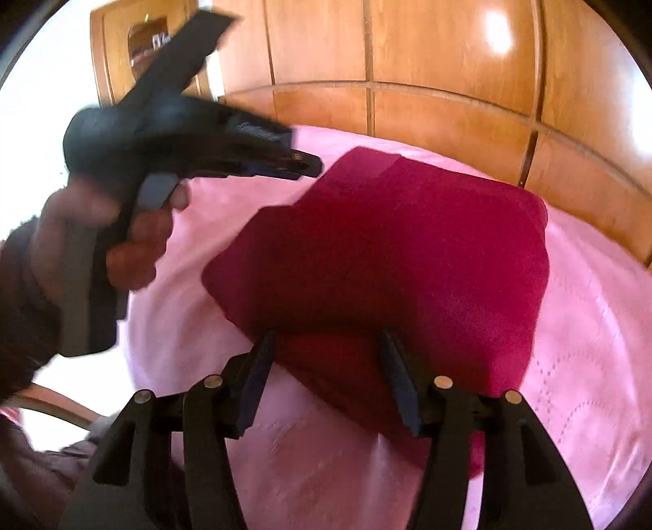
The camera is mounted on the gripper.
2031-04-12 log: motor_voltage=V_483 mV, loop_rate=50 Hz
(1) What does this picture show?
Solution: A wide-angle wrist-style view shows a folded dark red cloth on a pink covering, with black gripper jaws in front, a hand holding a black gripper-like device on the left, and glossy wooden panels behind.
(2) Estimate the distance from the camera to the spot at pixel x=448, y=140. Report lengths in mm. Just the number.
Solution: 465
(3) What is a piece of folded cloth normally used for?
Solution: It is normally used for wiping, drying or covering things.
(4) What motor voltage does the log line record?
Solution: The log line records a motor voltage of V_483 mV.
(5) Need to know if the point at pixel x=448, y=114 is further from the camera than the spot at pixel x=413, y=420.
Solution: Yep
